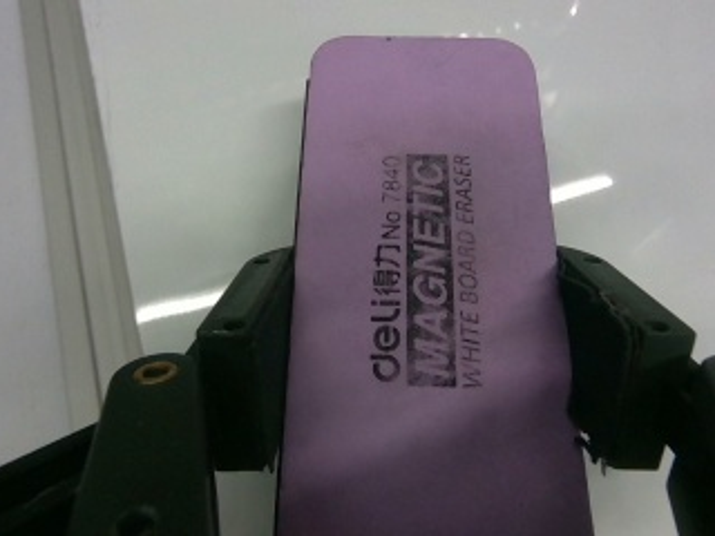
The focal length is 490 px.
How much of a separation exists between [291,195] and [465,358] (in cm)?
7.3

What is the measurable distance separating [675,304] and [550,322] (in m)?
0.059

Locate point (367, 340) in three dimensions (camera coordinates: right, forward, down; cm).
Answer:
(0.2, 8.0, 1.2)

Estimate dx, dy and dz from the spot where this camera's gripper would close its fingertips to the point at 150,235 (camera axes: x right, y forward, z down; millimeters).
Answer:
(-68, 17, -16)

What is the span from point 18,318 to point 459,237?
11.7cm

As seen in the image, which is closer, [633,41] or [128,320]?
[128,320]

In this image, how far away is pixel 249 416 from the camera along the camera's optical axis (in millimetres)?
69

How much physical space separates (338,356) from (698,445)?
2.00 inches

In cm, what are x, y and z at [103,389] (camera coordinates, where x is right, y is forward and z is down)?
(-5.9, 11.5, 2.9)

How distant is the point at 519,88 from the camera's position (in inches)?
3.81

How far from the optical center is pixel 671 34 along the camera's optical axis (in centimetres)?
14.6

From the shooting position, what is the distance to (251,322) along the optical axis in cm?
6.8

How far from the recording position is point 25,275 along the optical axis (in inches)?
5.27

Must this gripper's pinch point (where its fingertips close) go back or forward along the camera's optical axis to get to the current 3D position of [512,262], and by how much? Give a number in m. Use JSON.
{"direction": "back", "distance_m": 0.029}

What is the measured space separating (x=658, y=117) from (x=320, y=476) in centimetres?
13.4

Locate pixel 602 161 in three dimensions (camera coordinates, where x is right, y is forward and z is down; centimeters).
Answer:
(6.8, 13.2, -3.0)

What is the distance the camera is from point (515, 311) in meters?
0.081

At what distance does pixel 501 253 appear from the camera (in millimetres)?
85

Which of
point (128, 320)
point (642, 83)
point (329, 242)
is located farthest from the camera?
point (642, 83)

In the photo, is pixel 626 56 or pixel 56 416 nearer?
pixel 56 416

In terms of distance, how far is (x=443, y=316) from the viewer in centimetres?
8.1

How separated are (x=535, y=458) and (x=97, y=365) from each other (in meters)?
0.102

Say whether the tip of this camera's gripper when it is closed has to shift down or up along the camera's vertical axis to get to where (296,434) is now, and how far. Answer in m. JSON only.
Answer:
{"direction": "down", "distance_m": 0.018}

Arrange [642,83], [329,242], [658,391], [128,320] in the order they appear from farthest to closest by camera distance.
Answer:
[642,83]
[128,320]
[329,242]
[658,391]

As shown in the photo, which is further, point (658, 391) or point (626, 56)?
point (626, 56)

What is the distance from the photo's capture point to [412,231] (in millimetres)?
87

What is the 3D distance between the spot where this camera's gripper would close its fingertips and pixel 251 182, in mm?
57
